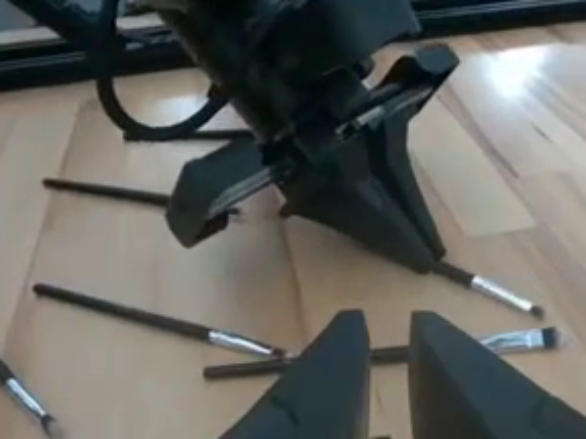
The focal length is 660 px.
Need the closer of the spot at 3,45 and the spot at 209,331 to the camera. the spot at 209,331
What's the depth to the spot at 556,317? ~290 mm
Please compare the spot at 468,37 and the spot at 215,331 and say which is nearer to the camera. the spot at 215,331
In this picture, how far from the camera is the spot at 88,395? ~279 mm
Any idea how far the spot at 556,317 is from the spot at 215,331? ~153 mm
Guess how far the spot at 221,199 is from the lens. ~304 mm
